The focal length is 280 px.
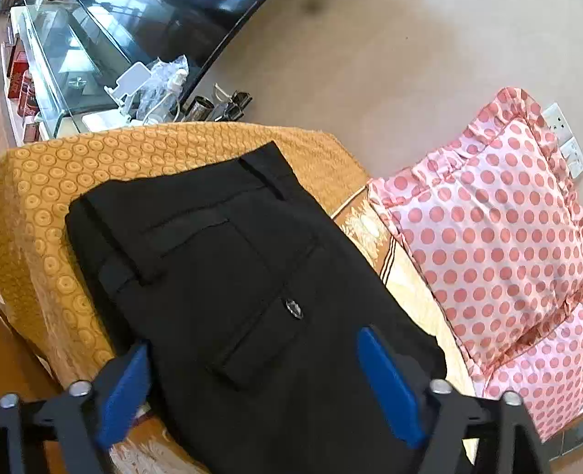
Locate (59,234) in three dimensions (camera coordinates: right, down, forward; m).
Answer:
(-0.112, -0.003, 0.103)

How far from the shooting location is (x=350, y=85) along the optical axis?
0.571 meters

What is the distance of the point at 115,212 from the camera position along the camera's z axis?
0.102m

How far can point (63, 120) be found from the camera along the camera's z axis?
43.5 centimetres

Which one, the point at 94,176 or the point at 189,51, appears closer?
the point at 94,176

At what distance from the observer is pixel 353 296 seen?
8.38 inches

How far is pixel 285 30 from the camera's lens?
572mm

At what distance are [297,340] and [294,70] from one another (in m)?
0.652

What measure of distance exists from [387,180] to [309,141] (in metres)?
0.208

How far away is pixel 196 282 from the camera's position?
0.119 meters

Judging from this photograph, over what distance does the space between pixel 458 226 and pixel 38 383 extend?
725 mm

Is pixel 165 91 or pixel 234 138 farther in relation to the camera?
pixel 165 91

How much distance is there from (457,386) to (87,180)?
556 mm

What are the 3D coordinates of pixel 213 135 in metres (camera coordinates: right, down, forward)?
(-0.071, -0.097, 0.246)

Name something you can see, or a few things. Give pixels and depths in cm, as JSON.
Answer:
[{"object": "orange blanket", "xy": [48, 214], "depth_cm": 10.2}]

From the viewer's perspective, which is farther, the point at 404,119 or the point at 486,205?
the point at 404,119

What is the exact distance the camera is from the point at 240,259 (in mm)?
148

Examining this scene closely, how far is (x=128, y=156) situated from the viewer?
0.160m
